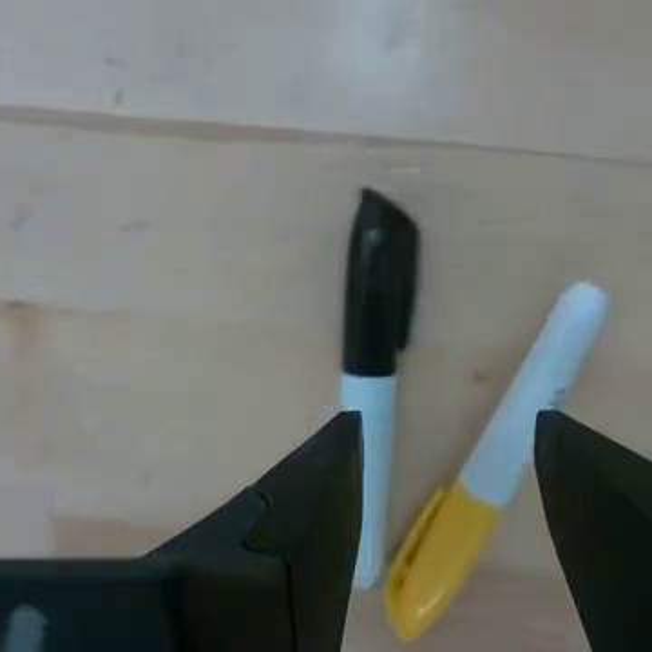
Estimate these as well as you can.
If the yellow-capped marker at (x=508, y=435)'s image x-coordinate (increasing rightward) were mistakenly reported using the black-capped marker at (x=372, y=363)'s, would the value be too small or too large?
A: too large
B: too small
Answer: B: too small
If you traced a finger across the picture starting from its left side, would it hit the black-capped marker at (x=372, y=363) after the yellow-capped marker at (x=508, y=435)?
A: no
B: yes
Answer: A: no
